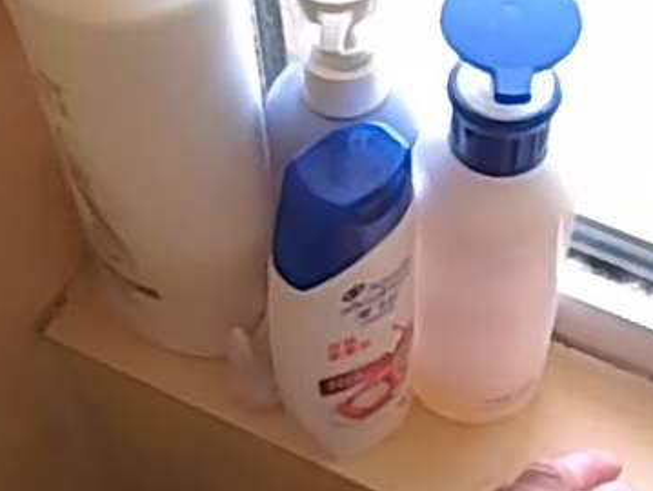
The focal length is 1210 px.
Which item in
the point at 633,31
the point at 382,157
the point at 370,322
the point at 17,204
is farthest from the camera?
the point at 633,31

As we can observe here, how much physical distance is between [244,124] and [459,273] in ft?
0.31

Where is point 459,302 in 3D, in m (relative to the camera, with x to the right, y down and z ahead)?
(0.050, 0.022, 0.457)

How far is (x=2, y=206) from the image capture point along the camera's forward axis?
50.0 cm

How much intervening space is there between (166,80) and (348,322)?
0.11 meters

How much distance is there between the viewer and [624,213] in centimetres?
64.6

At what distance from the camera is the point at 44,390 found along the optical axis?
588 mm

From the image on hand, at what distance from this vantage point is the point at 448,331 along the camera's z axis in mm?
478

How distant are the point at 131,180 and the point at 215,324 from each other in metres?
0.08

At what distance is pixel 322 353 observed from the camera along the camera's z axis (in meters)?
0.45

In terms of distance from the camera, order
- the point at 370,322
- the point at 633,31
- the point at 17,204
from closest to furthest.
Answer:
the point at 370,322 → the point at 17,204 → the point at 633,31

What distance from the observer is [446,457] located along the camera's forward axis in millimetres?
527

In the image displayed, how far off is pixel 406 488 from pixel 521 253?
137mm

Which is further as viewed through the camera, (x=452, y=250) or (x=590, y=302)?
(x=590, y=302)

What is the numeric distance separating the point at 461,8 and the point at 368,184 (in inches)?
2.53

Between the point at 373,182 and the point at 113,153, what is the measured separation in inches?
4.32

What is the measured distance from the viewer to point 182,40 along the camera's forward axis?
40.3cm

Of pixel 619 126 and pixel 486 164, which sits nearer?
pixel 486 164

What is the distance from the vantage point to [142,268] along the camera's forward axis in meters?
0.51

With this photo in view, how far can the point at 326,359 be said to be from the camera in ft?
1.48

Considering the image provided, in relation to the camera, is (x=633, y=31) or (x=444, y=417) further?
(x=633, y=31)

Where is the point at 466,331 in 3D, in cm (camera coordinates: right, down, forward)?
(5.5, 3.4, 47.5)

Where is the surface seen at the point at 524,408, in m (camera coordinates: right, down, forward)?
(0.088, 0.073, 0.533)
